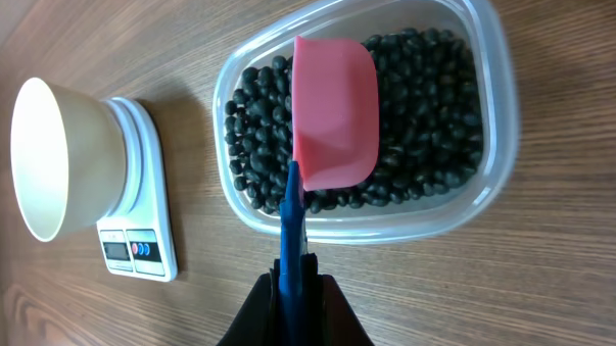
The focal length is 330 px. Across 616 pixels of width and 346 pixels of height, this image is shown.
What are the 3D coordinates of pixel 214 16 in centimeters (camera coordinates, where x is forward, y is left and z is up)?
(31.4, 9.0, 15.1)

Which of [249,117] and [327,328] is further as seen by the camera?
[249,117]

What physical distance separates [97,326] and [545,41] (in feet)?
2.136

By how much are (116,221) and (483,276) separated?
0.398 metres

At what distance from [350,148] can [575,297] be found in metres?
0.148

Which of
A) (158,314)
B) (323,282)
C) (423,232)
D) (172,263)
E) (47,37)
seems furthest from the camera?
(47,37)

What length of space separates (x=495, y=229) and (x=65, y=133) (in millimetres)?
341

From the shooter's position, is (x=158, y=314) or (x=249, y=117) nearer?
(x=249, y=117)

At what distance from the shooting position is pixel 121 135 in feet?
1.124

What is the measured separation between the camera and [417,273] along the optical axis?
0.219 metres

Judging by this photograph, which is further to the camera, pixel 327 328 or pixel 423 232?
pixel 423 232

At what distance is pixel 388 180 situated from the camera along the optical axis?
0.183m

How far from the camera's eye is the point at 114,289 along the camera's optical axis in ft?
1.547

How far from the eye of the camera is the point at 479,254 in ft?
0.648

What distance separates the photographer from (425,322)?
218mm

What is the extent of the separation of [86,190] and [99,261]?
250 mm

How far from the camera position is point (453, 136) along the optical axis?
16.9 centimetres

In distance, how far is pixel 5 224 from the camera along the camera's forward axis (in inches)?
31.10

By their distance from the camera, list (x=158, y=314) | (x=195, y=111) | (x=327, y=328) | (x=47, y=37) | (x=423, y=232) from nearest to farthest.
(x=327, y=328) < (x=423, y=232) < (x=195, y=111) < (x=158, y=314) < (x=47, y=37)

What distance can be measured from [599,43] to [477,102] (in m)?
0.065

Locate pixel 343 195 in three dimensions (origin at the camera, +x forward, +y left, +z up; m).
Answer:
(0.189, -0.020, -0.013)

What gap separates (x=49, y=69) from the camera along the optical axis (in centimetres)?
56.2

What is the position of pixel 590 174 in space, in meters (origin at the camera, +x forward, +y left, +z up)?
(0.166, -0.140, 0.000)
